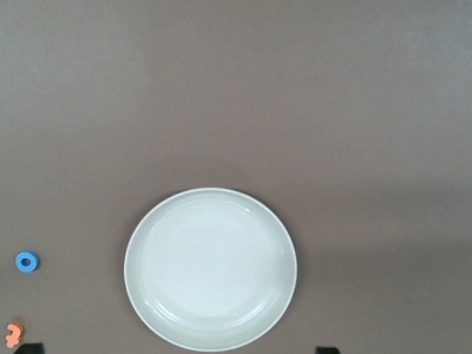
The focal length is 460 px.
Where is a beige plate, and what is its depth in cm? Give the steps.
Pixel: (211, 270)
Opposite edges: (123, 270), (297, 270)
Size in the image = 297 - 123 = 174 px
Actual size: about 20.1 cm
Distance = focal length * actual size / size in the image = 460 * 20.1 / 174 = 53.1 cm
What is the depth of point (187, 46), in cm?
50.3
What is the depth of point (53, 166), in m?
0.527
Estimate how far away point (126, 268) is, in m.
0.523
